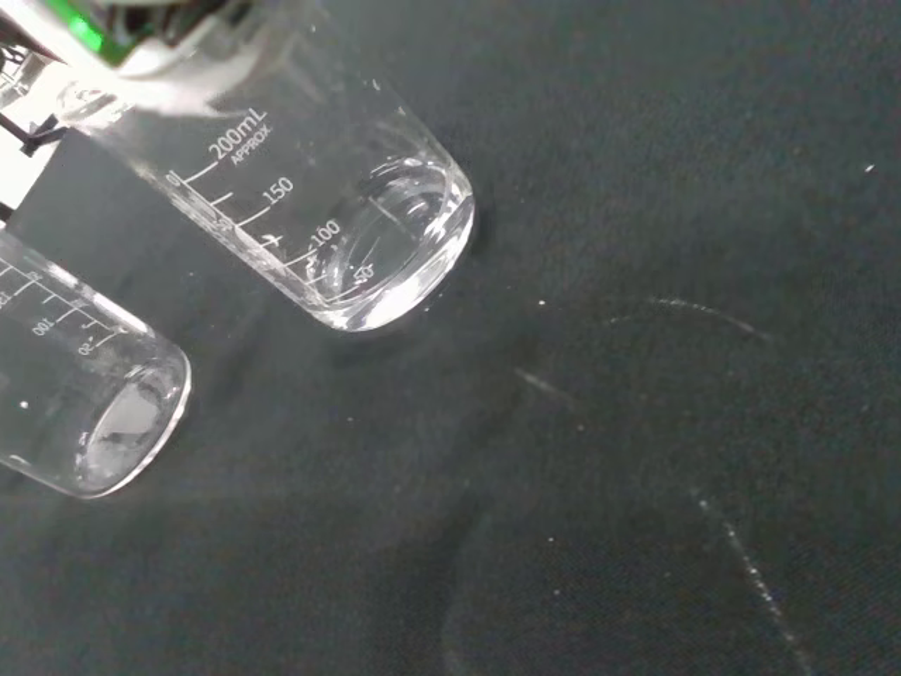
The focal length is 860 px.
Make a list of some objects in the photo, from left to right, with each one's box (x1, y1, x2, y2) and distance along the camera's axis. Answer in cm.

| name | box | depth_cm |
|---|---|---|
| clear glass beaker | [0, 231, 191, 499] | 27.8 |
| clear glass beaker | [59, 0, 474, 331] | 21.5 |

